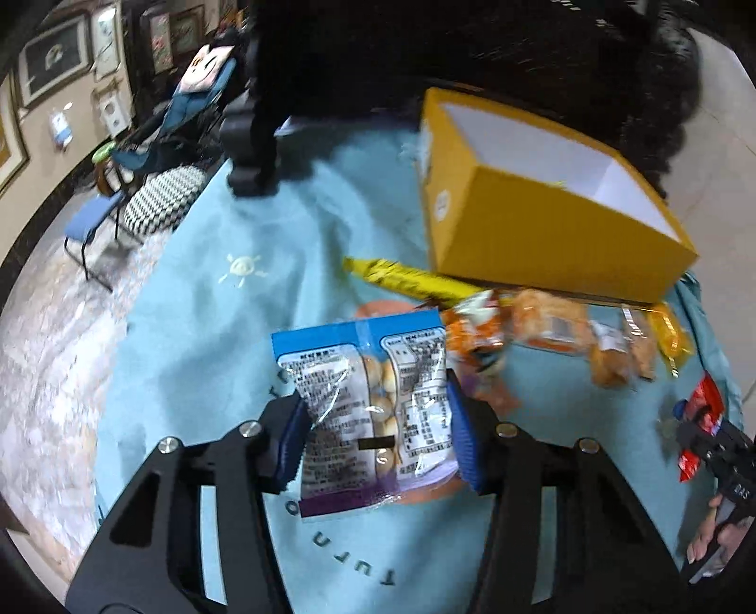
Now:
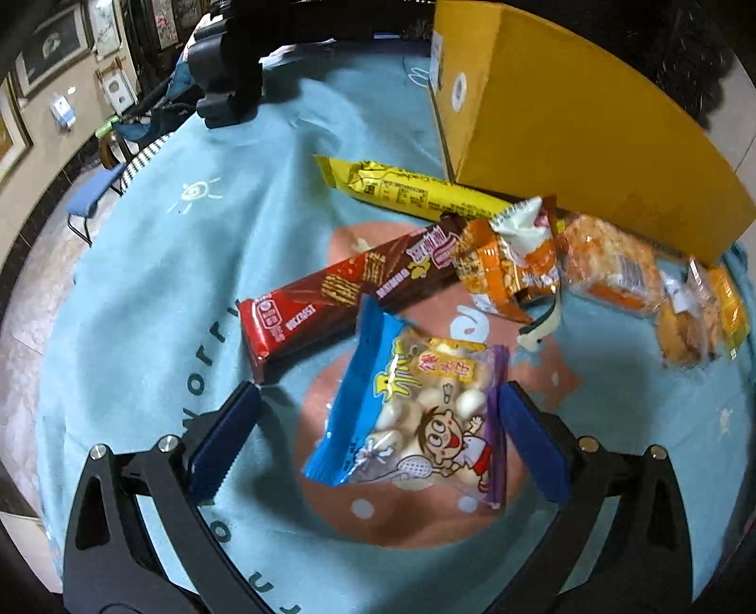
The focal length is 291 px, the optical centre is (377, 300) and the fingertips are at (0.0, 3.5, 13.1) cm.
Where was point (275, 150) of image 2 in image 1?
[302, 235]
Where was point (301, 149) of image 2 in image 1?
[325, 240]
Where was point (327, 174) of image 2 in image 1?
[347, 265]
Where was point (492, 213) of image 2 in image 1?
[461, 296]
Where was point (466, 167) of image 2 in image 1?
[445, 263]
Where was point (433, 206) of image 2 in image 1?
[422, 292]
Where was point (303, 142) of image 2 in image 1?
[326, 234]
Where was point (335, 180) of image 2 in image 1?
[353, 269]
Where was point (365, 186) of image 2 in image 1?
[377, 278]
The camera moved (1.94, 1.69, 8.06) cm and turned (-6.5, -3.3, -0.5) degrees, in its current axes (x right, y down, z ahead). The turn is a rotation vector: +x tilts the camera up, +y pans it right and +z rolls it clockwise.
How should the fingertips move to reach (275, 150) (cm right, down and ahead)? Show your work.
In image 1: (302, 235)
Lens distortion: too large to triangulate
Estimated depth ≈ 18.3 cm
Right of the camera ≈ -7.5 cm
Down from the camera ≈ -10.9 cm
From the fingertips = (right, down, depth) - fingertips = (-7.5, -10.9, 18.3) - (0.0, 3.5, 13.1) = (-7.5, -14.4, 5.2) cm
Between the fingers? no
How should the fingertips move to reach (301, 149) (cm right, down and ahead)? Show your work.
In image 1: (325, 240)
Lens distortion: too large to triangulate
Estimated depth ≈ 17.2 cm
Right of the camera ≈ -5.1 cm
Down from the camera ≈ -10.2 cm
From the fingertips = (right, down, depth) - fingertips = (-5.1, -10.2, 17.2) - (0.0, 3.5, 13.1) = (-5.1, -13.7, 4.1) cm
Between the fingers? no
